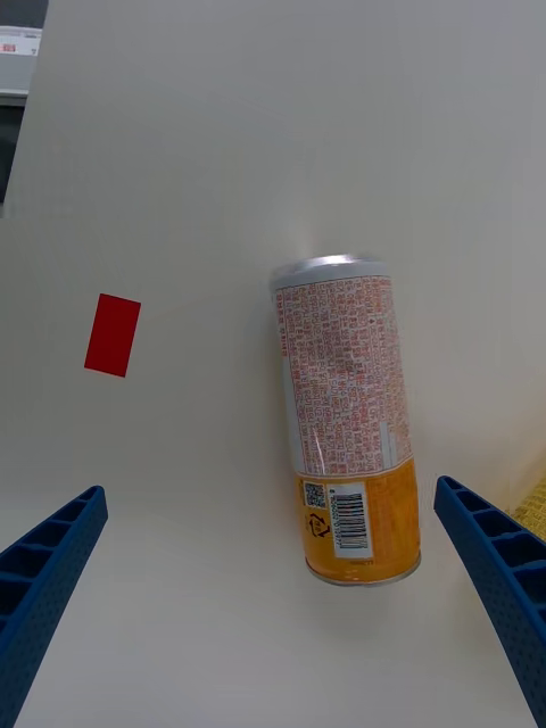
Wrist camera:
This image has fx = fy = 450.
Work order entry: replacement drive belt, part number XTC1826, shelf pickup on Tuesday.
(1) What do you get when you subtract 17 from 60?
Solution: 43
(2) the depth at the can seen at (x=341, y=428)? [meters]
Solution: 0.175
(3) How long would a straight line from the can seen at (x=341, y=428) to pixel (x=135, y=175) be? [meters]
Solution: 0.149
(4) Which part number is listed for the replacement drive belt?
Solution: XTC1826
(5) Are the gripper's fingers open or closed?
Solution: The gripper is open, with its two fingers spread wide apart.
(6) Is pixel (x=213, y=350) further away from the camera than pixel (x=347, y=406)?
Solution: yes
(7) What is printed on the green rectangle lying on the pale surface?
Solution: The rectangle is red, with no visible print.
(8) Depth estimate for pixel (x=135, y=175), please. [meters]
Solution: 0.208
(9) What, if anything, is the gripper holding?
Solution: The gripper isn't holding anything.
